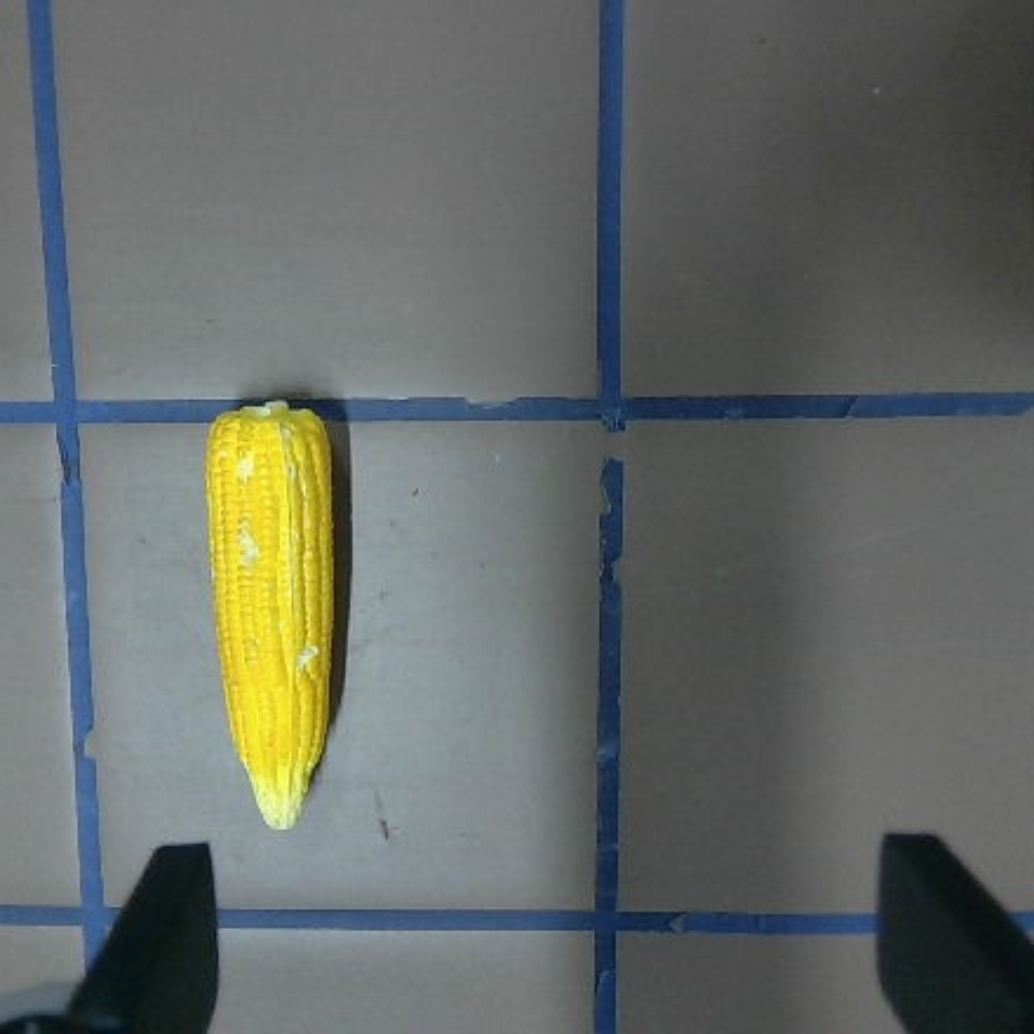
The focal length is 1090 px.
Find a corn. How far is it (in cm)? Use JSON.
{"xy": [266, 452], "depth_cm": 43.3}
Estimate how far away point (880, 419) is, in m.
0.469
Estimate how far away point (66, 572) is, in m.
0.491
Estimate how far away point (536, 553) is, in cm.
48.3
